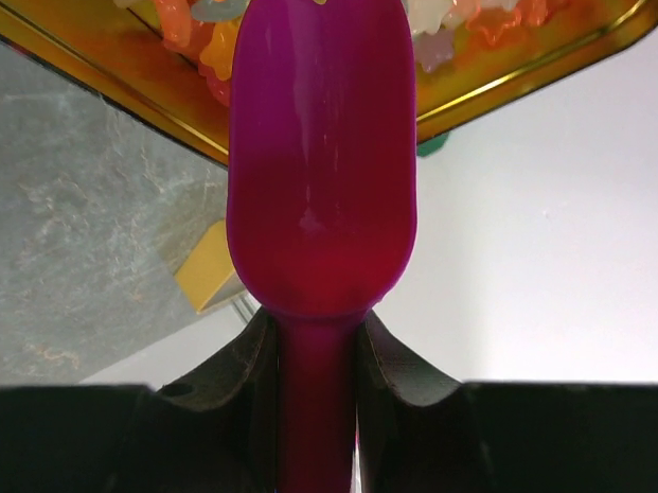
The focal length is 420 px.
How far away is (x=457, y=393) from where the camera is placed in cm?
3.8

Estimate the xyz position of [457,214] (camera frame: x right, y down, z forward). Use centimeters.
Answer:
(17.9, -4.4, 57.9)

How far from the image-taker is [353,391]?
4.56 inches

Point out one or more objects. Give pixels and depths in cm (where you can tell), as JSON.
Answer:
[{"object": "candies", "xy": [199, 27]}, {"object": "magenta scoop", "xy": [320, 175], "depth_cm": 10.5}]

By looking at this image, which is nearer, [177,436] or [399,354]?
[177,436]

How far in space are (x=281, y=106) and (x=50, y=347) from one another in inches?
17.14

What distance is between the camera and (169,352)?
738mm

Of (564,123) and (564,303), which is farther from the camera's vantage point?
(564,303)

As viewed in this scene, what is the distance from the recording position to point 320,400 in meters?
0.111

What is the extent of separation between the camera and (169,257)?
41.1cm

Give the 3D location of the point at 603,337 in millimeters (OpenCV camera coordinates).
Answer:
(343, 114, 516)

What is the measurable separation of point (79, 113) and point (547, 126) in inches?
18.92

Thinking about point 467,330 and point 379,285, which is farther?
point 467,330

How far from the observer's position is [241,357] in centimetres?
9.1

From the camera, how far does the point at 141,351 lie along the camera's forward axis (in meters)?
0.706

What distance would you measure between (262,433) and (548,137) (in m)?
0.516

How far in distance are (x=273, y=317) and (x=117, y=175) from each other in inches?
7.16

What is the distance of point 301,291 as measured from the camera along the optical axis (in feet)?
0.361
